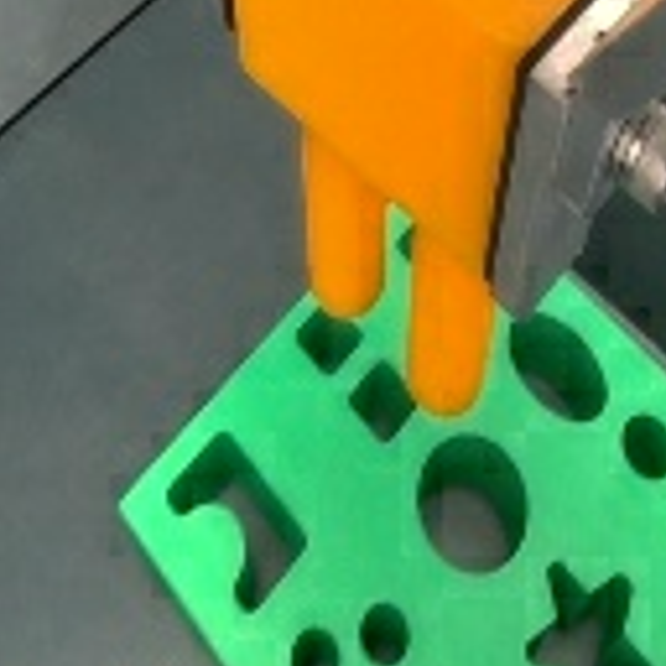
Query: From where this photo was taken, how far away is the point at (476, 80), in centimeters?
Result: 11.7
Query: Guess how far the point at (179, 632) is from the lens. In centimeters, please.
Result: 41.5
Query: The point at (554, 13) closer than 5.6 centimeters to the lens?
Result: No
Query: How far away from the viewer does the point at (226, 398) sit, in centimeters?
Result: 40.8
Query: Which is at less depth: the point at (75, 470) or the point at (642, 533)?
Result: point at (642, 533)
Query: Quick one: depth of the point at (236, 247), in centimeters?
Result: 50.3
